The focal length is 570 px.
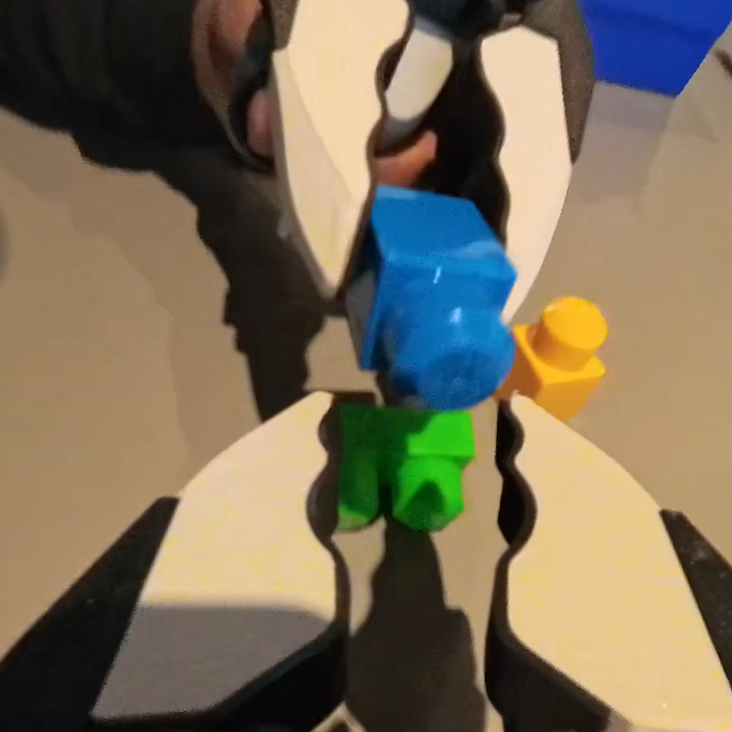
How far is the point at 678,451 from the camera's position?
0.254 m

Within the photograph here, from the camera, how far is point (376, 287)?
12.4 cm

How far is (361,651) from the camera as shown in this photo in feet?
0.591

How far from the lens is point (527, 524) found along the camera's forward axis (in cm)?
8.3

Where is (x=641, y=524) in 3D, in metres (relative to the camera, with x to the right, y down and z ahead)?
(0.043, 0.025, 0.081)

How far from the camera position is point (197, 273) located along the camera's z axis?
287 mm

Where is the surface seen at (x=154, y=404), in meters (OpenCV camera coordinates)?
(-0.082, 0.018, 0.236)

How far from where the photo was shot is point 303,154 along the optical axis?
136 millimetres

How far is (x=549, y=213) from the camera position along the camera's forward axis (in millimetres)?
151

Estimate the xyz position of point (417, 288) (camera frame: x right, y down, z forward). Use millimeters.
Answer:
(12, -15, 120)

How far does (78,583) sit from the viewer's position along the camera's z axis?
7.7cm

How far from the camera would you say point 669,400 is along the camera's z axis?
10.81 inches
